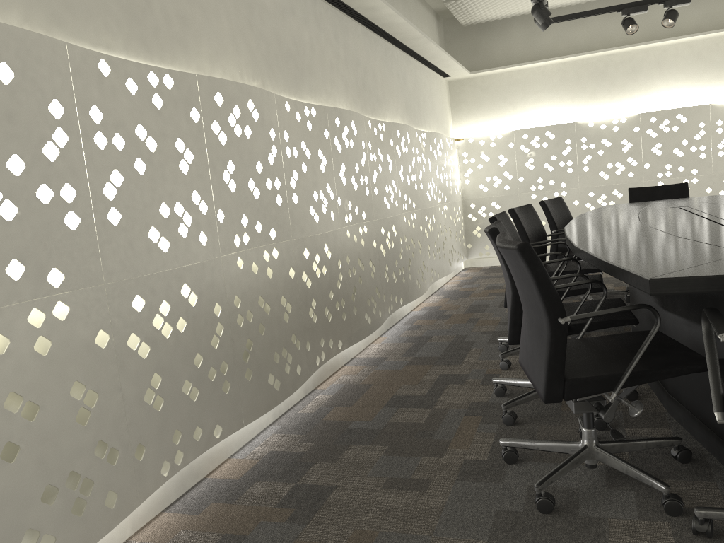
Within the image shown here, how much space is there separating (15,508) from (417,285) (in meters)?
3.58

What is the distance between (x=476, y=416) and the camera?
99.1 inches

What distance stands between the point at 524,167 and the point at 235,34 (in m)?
4.45

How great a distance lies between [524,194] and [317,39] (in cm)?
368

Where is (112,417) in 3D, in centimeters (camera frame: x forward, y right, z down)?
(173, -69, 40)

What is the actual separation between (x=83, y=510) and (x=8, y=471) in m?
0.26

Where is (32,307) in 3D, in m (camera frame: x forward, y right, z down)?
(1.53, -0.81, 0.09)

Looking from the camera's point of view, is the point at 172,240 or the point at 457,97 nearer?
the point at 172,240

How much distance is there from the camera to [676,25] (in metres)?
5.95

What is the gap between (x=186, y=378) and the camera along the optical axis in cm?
206

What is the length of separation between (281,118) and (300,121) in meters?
0.22

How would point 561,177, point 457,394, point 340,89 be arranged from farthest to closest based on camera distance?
point 561,177, point 340,89, point 457,394

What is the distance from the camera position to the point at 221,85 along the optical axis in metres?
2.34

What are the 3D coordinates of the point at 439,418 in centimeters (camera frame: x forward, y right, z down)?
(252, 31, 59)

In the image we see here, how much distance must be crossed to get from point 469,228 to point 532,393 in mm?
4422

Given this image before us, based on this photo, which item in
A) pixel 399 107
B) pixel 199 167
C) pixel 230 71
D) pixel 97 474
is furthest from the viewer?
pixel 399 107

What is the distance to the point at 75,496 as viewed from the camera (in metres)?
1.58

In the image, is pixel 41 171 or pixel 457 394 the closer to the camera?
pixel 41 171

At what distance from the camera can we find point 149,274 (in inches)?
74.4

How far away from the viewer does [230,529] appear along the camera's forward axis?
6.02ft

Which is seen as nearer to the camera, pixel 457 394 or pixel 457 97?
pixel 457 394

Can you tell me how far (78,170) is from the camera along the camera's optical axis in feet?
5.49

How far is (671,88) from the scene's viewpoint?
604 centimetres
